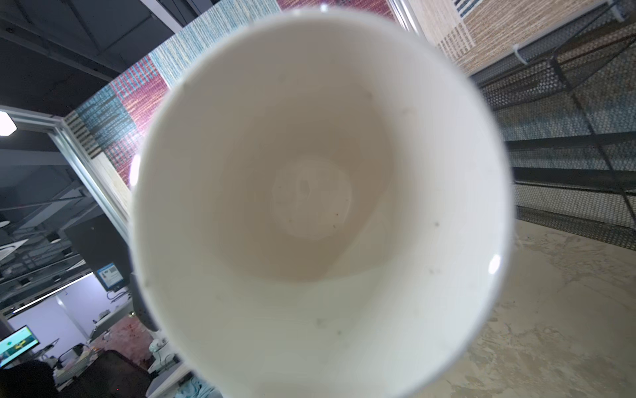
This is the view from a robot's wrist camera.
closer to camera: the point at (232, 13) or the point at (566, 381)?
The point at (566, 381).
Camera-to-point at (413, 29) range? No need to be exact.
Roughly 65 centimeters.
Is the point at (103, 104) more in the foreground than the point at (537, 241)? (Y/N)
N.
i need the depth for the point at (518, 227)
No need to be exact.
Roughly 59 centimeters.
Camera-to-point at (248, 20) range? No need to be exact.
Roughly 63 centimeters.
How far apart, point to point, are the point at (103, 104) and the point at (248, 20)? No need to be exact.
Roughly 48 centimeters.
